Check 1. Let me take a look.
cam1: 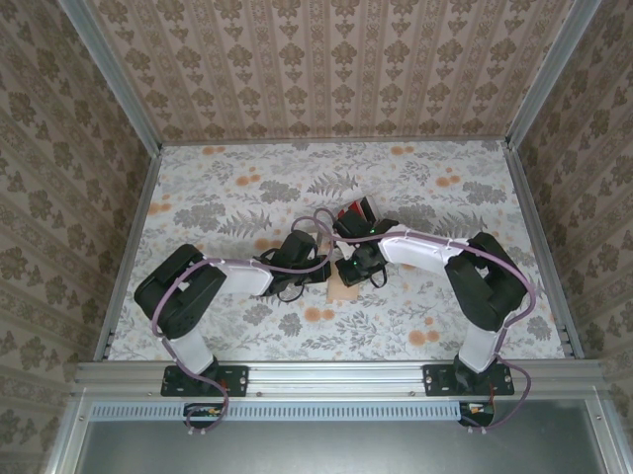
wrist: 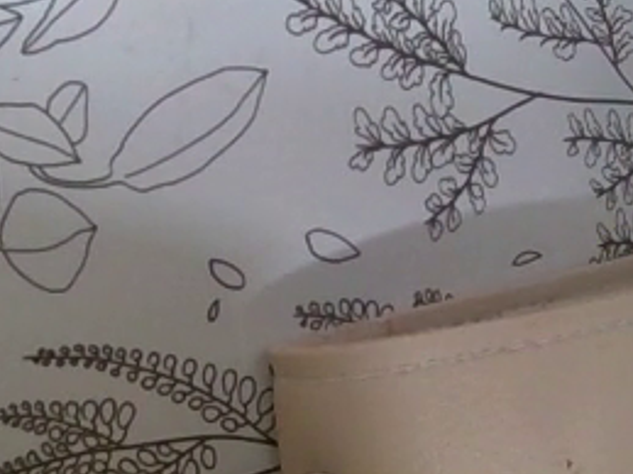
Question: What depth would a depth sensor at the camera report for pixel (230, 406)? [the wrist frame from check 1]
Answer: 0.098 m, roughly.

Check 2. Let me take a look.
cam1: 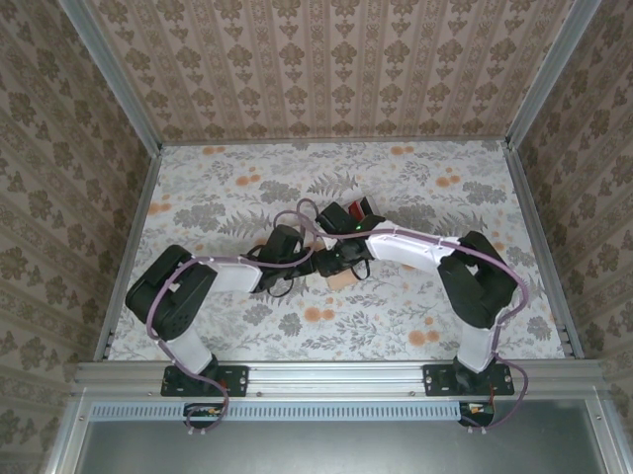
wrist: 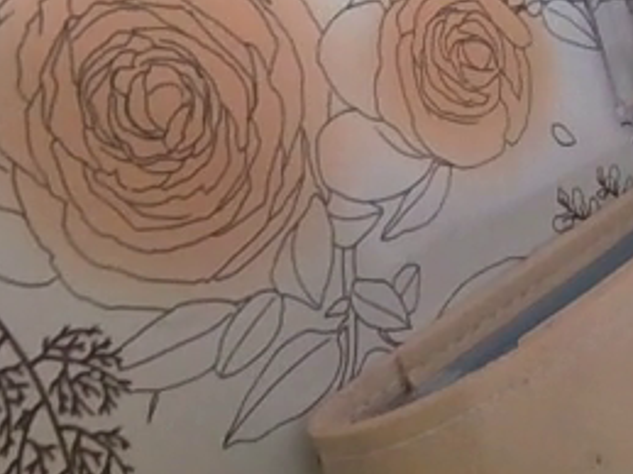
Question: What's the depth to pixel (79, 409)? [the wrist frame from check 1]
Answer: 0.090 m from the camera.

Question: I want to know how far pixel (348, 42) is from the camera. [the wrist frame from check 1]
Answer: 0.108 m from the camera.

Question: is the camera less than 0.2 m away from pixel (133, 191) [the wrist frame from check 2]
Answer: yes

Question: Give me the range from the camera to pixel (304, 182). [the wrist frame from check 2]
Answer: 0.108 m, roughly.

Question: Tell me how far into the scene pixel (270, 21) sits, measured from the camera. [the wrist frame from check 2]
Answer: It's 0.107 m away.

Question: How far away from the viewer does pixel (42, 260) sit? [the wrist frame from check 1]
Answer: The depth is 0.088 m.

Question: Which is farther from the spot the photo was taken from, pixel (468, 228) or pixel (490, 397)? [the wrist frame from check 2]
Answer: Pixel (468, 228) is further away.

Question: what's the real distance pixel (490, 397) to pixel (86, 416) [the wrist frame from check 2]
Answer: Around 0.041 m, point to point.

